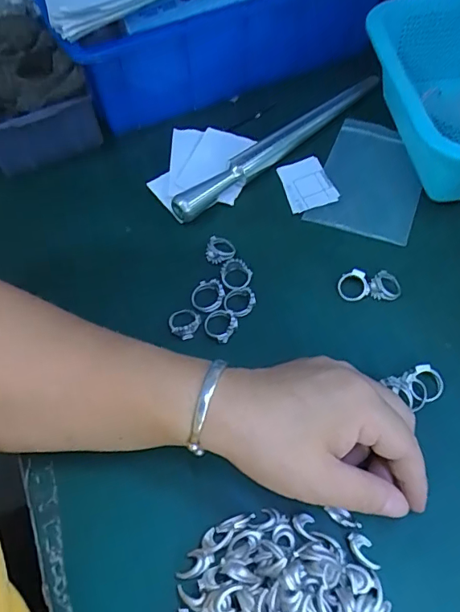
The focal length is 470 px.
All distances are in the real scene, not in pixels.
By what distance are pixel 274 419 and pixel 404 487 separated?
83 millimetres

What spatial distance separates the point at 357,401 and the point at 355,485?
0.04 m

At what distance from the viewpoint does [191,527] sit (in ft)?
0.85

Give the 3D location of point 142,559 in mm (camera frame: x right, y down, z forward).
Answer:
(-47, 138, 257)

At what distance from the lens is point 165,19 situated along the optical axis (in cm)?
37.0

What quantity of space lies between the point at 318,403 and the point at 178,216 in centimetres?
19.9

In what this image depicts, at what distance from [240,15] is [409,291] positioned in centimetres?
25.6

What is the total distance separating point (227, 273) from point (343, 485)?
0.559ft

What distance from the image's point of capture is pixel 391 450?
0.760 ft

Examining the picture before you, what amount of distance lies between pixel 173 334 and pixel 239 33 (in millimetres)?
262

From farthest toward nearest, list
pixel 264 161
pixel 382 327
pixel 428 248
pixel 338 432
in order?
1. pixel 264 161
2. pixel 428 248
3. pixel 382 327
4. pixel 338 432

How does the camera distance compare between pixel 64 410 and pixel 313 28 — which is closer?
pixel 64 410

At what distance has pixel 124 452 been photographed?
0.906 feet

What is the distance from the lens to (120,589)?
250 mm

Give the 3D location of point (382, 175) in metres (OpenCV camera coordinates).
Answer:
(0.122, -0.105, 0.378)

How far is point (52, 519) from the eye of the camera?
0.27m

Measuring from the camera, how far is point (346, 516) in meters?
0.26

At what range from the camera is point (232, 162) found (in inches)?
14.75

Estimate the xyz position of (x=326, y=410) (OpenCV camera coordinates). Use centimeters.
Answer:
(4.5, 4.9, 22.3)

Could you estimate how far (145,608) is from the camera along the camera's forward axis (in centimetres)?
24.3

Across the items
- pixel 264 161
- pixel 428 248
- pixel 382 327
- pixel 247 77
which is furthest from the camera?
pixel 247 77

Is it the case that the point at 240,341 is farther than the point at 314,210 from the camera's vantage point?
No

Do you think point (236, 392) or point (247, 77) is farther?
point (247, 77)
